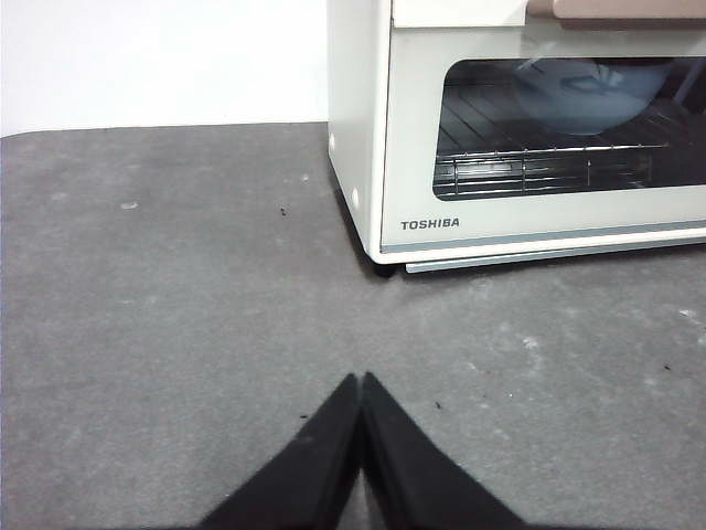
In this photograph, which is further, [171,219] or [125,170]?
[125,170]

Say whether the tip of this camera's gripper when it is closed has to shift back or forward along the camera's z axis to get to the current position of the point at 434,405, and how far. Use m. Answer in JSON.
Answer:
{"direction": "forward", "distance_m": 0.156}

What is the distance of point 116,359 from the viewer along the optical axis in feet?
0.998

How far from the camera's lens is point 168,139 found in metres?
0.634

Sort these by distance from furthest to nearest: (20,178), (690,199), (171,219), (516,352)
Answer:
(20,178) → (171,219) → (690,199) → (516,352)

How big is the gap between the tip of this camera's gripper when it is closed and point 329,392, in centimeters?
16.9

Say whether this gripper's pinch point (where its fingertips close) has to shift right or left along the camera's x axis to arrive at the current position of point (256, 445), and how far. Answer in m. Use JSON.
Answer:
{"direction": "left", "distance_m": 0.054}

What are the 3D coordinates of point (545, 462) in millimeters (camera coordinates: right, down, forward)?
(92, 98, 251)

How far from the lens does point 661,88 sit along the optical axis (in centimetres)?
32.0

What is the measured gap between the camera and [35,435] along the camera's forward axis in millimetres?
256

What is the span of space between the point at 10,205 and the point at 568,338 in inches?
19.55

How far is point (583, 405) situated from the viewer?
0.282 metres

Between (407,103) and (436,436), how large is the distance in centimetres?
18.7

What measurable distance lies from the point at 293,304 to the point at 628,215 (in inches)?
10.03

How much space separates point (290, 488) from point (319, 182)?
0.475m

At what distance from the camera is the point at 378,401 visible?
0.103 m

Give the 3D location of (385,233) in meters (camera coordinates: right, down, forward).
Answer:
(0.017, -0.022, 0.341)

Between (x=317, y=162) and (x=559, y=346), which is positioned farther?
(x=317, y=162)

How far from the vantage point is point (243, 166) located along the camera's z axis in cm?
56.7

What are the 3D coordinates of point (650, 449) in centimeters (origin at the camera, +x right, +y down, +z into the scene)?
(14.8, 9.5, 25.8)

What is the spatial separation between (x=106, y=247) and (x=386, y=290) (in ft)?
0.764

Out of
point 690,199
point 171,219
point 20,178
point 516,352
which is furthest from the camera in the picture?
point 20,178

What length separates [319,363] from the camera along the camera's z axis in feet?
0.999

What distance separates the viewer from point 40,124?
63.5cm

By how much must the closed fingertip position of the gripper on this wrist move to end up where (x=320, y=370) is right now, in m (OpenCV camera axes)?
(-0.025, 0.033, 0.177)

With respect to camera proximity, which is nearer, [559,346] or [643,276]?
[559,346]

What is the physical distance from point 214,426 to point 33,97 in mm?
561
